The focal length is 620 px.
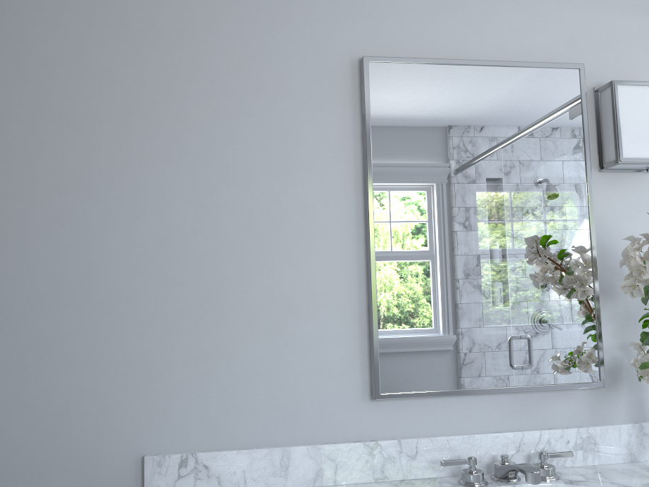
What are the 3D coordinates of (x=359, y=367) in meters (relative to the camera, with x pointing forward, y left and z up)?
(1.74, -0.10, -0.35)

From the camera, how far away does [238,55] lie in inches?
70.0

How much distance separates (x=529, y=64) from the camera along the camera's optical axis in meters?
1.88

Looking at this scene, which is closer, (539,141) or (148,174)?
(148,174)

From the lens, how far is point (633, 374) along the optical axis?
1866mm

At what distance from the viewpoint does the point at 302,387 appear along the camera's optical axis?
5.62 ft

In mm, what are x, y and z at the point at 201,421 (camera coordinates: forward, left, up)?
(1665, 329, -476)

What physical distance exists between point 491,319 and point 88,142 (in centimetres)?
122

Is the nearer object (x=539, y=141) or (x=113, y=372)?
(x=113, y=372)

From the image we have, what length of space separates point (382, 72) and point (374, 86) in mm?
51

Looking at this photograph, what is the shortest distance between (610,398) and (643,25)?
3.86 ft

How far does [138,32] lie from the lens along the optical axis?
1.74 m

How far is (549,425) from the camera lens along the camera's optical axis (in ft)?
5.94

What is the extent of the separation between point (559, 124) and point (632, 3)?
50 cm

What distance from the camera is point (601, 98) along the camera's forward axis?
191 centimetres

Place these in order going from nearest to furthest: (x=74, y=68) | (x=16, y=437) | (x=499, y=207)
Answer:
1. (x=16, y=437)
2. (x=74, y=68)
3. (x=499, y=207)

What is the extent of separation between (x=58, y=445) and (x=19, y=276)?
0.45 meters

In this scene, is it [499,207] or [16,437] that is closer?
[16,437]

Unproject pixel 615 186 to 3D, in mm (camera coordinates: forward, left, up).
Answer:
(1918, -898, 177)

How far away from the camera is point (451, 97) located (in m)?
1.84

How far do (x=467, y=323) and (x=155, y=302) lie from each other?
871 millimetres

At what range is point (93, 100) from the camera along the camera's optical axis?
1704 millimetres

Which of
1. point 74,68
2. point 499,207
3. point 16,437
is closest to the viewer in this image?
point 16,437
